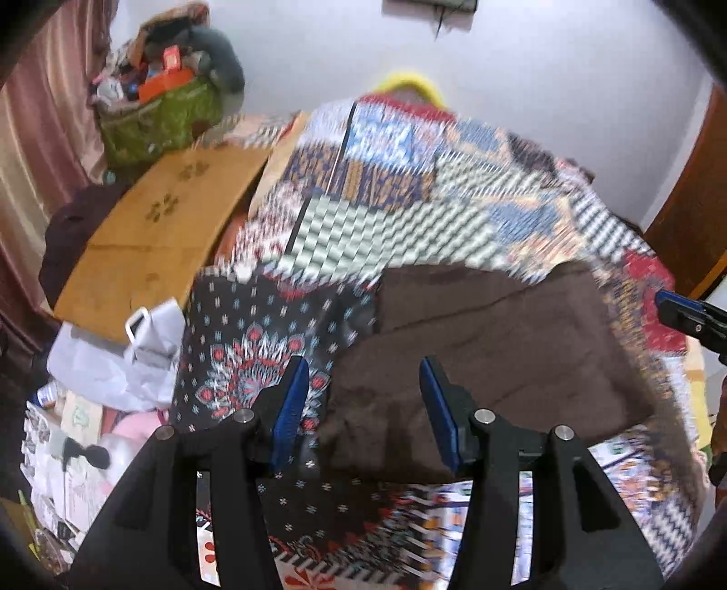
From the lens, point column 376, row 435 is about 14.3 centimetres away.
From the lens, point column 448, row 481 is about 13.2 centimetres away.
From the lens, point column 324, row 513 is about 14.4 centimetres away.
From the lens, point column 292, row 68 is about 100.8 centimetres away.
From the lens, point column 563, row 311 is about 19.8 centimetres away.
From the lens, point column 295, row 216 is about 36.1 centimetres away.
